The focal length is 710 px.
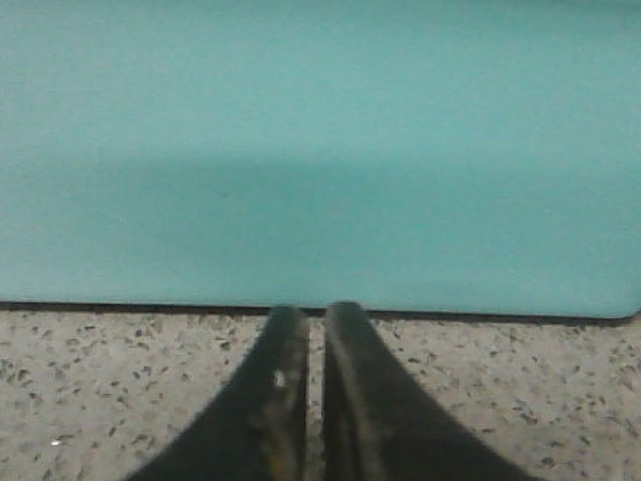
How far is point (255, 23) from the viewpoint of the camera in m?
0.12

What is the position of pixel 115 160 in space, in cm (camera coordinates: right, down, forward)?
(-4.2, -1.6, 14.5)

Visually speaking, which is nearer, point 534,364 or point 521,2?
point 521,2

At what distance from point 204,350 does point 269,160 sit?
0.05m

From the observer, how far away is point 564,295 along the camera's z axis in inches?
7.20

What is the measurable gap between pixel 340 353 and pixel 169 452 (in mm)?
33

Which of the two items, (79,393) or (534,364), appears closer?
(79,393)

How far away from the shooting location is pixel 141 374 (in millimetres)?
166

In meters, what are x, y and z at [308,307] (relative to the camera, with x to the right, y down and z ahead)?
(-0.003, 0.017, 0.181)

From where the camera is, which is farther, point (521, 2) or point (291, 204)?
point (291, 204)

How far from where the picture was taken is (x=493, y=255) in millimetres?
170

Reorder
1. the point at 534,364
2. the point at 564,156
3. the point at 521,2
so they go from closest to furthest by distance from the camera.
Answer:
1. the point at 521,2
2. the point at 564,156
3. the point at 534,364

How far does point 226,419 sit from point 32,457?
3.51 inches

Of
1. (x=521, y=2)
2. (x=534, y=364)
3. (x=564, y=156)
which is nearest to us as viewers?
(x=521, y=2)

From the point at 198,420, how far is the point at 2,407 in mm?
97

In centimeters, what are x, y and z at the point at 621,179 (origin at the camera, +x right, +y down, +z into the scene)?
(6.5, -1.3, 15.6)

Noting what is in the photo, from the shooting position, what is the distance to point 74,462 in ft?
0.49

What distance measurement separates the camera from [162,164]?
0.15 meters

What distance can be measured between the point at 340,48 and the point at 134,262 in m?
0.07

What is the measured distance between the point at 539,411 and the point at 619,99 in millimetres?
74

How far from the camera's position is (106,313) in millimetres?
178

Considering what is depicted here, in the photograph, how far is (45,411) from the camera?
15.5 centimetres

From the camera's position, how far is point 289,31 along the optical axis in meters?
0.13
